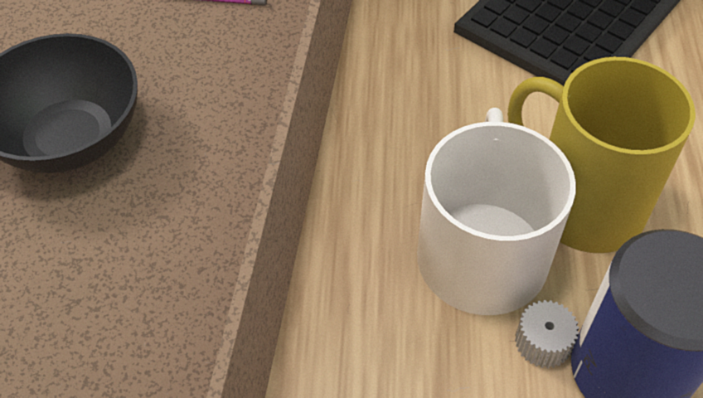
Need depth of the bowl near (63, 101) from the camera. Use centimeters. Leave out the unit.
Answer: 66.8
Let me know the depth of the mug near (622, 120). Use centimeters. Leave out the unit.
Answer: 59.3
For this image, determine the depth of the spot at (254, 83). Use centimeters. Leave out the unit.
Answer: 68.5
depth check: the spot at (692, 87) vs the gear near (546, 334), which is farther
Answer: spot at (692, 87)
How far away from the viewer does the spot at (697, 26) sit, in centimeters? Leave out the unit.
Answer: 72.5
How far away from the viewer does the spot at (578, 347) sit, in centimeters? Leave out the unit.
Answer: 52.3
